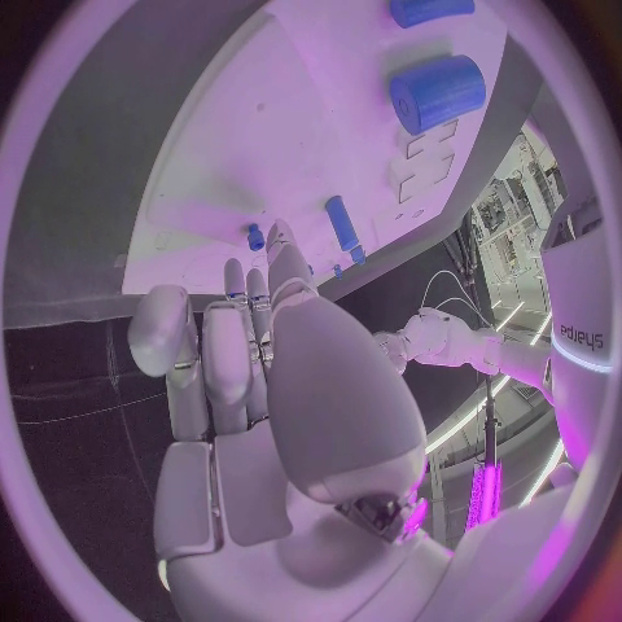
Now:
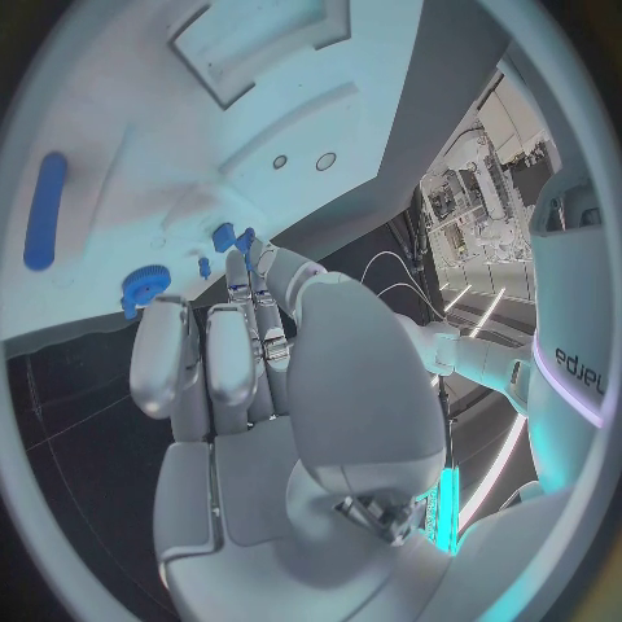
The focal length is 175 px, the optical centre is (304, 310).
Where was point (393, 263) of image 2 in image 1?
[449, 280]
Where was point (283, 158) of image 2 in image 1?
[398, 214]
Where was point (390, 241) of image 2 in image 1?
[445, 259]
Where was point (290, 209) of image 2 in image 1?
[388, 238]
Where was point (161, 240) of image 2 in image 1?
[322, 251]
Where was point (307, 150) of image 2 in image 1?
[410, 209]
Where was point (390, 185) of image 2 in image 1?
[447, 217]
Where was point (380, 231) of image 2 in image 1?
[436, 249]
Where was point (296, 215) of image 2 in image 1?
[388, 241]
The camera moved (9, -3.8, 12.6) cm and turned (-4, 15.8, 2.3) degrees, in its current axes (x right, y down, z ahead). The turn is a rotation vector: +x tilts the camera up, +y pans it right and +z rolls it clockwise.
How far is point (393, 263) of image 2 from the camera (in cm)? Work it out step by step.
Same point in image 1: (449, 280)
Lens distortion: too large to triangulate
Depth: about 62.3 cm
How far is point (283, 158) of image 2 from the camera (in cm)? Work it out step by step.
Same point in image 1: (398, 214)
Lens distortion: too large to triangulate
Depth: about 12.5 cm
